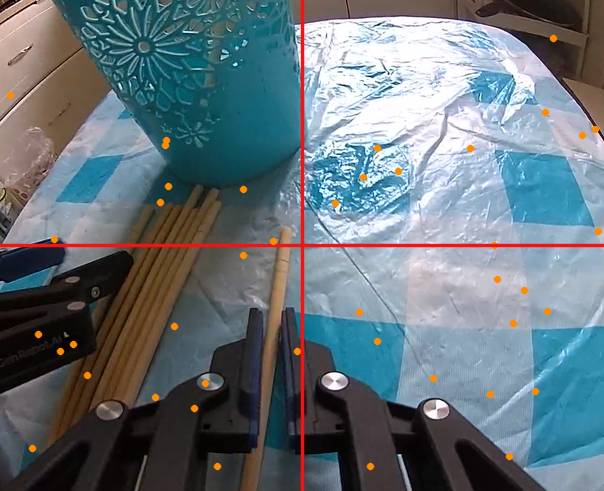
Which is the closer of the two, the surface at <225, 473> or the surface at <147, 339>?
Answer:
surface at <225, 473>
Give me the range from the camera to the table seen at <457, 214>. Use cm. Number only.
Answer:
14.6
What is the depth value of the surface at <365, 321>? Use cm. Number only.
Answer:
12.6
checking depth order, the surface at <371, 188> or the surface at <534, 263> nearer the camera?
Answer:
surface at <534, 263>
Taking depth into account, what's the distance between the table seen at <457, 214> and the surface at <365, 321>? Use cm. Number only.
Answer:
7.1
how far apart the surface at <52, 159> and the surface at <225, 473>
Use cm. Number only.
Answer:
104.1
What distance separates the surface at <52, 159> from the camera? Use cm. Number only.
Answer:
75.1
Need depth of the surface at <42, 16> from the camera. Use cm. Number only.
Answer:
72.9
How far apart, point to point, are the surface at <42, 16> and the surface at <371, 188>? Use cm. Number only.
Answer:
150.2
